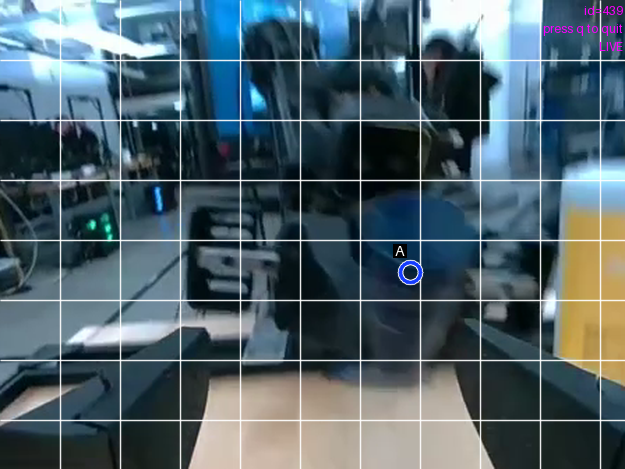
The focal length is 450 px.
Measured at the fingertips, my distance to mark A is 3 centimetres.
